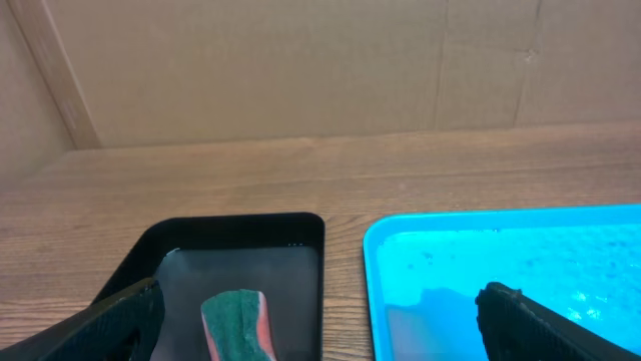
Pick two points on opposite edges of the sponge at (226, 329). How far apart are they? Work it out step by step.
Physical size ≈ 4.8 cm
Edges: (204, 333), (267, 323)
Size in the image = sqrt((267 - 204)^2 + (333 - 323)^2) = 64 px
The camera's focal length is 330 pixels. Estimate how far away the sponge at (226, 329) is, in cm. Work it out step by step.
Depth = focal length * physical size / size in the image = 330 * 4.8 / 64 = 24.8 cm
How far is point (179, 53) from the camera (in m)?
0.567
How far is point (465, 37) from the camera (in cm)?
52.9
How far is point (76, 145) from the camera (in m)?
0.670
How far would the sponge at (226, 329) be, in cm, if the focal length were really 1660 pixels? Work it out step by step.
Depth = focal length * physical size / size in the image = 1660 * 4.8 / 64 = 124.5 cm
